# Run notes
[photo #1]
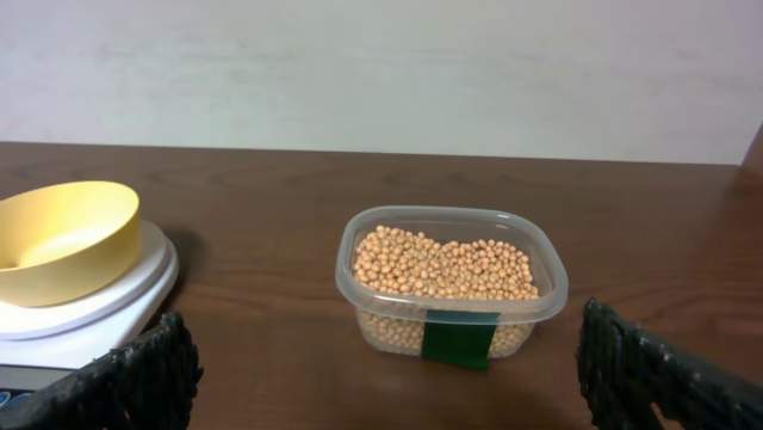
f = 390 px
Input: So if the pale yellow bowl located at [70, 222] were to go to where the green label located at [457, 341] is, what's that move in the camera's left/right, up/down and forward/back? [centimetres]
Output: 32.3 centimeters right, then 8.2 centimeters down, then 6.2 centimeters back.
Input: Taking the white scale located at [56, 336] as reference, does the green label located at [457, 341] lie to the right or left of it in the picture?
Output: Right.
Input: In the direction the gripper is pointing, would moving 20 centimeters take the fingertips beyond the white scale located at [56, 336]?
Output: Yes.
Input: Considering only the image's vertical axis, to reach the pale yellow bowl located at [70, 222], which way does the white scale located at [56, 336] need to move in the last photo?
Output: Up.
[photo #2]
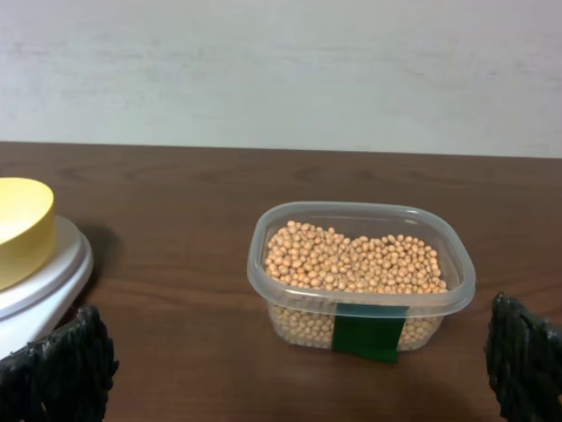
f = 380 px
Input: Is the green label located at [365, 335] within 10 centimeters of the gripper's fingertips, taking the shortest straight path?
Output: No.
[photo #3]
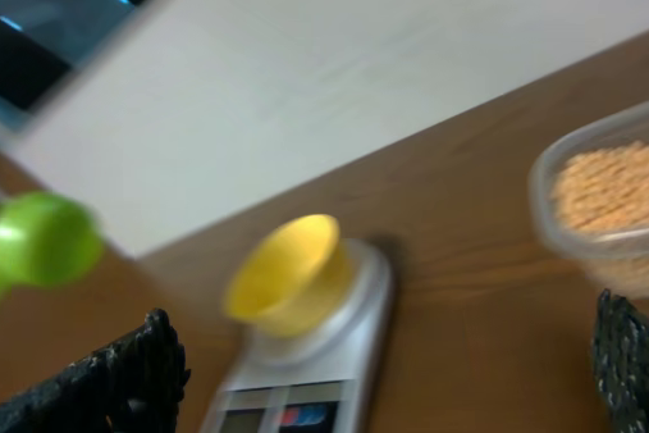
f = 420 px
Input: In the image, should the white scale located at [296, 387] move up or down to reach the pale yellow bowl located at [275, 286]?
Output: Up.
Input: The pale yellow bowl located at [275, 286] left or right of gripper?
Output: Left.
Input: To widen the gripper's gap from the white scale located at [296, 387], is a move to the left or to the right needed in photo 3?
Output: Right.
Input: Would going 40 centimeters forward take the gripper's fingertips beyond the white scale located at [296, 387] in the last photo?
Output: Yes.
